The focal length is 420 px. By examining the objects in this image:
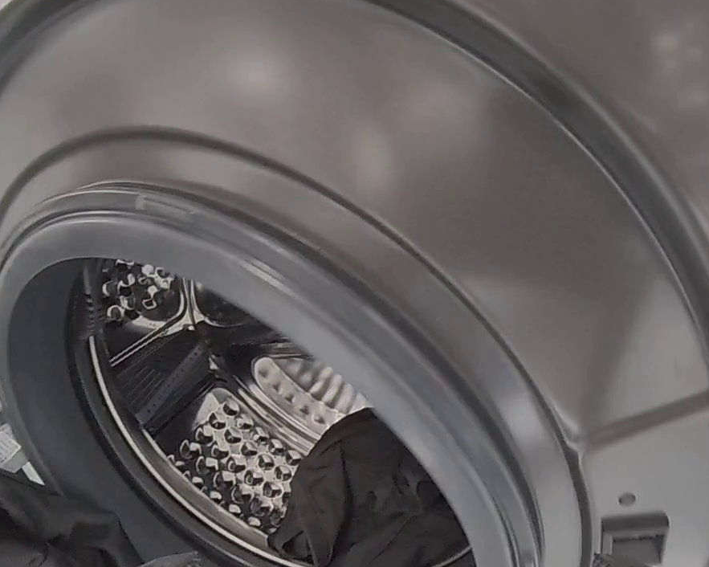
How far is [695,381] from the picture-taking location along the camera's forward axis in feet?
0.262

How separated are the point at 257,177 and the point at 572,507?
134 millimetres

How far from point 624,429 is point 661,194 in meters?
0.061

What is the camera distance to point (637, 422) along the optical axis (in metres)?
0.090

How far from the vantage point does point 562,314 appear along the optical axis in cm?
9.0

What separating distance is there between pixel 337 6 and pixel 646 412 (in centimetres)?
12.0

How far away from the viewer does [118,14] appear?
0.101m

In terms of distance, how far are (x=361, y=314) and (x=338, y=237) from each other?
0.069 feet

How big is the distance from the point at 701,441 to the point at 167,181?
165mm

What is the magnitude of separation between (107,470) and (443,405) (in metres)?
0.290

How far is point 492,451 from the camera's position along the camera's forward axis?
0.112 meters

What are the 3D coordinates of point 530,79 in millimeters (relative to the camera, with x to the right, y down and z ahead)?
(33, -41, 75)

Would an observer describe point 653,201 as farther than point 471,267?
No

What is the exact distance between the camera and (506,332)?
0.098 meters

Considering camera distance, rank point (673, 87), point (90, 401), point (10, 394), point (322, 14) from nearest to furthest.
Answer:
point (673, 87) < point (322, 14) < point (10, 394) < point (90, 401)

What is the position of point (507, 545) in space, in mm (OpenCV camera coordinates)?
(53, 90, 120)

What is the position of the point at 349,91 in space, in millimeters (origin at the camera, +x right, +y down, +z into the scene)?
(-1, -42, 90)

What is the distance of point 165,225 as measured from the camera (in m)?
0.122

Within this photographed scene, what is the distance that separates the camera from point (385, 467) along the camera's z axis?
12.15 inches

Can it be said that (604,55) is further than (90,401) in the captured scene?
No

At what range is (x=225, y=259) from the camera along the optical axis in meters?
0.118

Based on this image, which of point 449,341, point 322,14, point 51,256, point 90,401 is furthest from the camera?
point 90,401

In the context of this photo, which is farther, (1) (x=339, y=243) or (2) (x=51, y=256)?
(2) (x=51, y=256)
